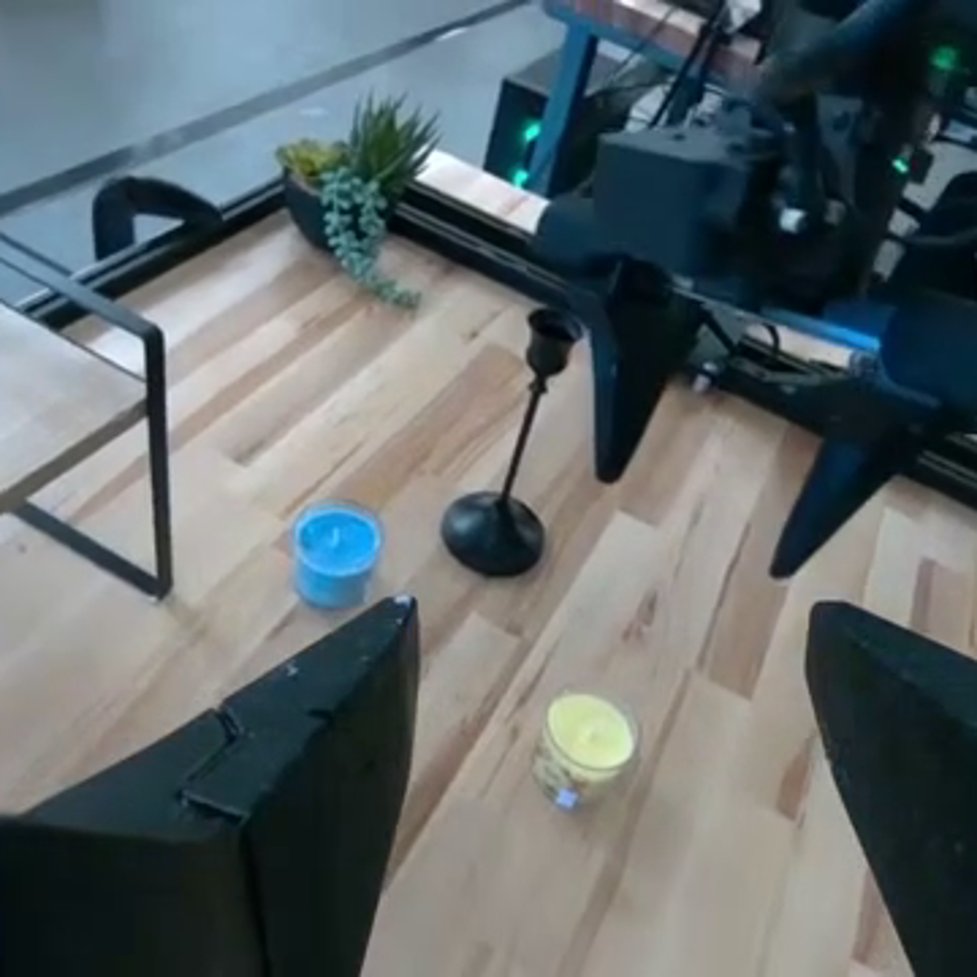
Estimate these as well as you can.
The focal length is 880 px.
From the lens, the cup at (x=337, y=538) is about 515 millimeters away.
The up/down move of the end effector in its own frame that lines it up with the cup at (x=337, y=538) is 143 millimeters down.
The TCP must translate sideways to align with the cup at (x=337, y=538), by 125 millimeters left.
